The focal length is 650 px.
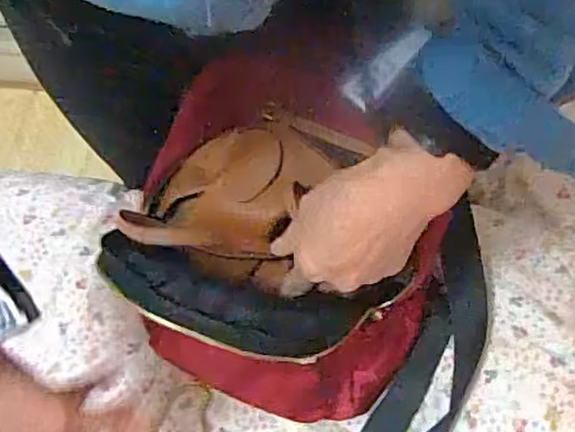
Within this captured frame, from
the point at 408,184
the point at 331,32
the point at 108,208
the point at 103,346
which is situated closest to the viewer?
the point at 408,184

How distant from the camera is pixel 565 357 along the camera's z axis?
22.56 inches

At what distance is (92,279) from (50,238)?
3.02 inches

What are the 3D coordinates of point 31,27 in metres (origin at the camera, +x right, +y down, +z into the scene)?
(-0.240, -0.178, 0.626)

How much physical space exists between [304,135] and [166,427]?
0.312 metres

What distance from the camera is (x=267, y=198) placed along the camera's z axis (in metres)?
0.539

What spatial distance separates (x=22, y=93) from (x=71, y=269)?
40.10 inches

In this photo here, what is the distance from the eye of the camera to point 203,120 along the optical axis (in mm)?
547

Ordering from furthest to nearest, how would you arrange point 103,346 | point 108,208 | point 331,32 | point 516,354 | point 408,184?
point 108,208, point 103,346, point 516,354, point 331,32, point 408,184

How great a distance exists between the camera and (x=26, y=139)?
1.547 metres

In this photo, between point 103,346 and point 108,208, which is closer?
point 103,346

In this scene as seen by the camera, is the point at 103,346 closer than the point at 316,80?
No

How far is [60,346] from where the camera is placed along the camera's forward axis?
2.191 ft

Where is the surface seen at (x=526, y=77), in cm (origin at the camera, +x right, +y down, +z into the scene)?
(12.8, -7.4, 34.6)

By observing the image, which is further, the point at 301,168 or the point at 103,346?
the point at 103,346

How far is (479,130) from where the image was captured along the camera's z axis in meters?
0.371

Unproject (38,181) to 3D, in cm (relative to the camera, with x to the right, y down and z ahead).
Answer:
(-30.5, -4.2, 81.5)

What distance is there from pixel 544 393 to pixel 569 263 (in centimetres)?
14.8

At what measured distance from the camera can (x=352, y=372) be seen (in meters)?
0.583

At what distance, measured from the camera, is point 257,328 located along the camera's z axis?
1.702 ft

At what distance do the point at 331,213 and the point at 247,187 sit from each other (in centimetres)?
13.3

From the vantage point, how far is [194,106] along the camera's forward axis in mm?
549

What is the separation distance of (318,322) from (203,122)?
191 mm
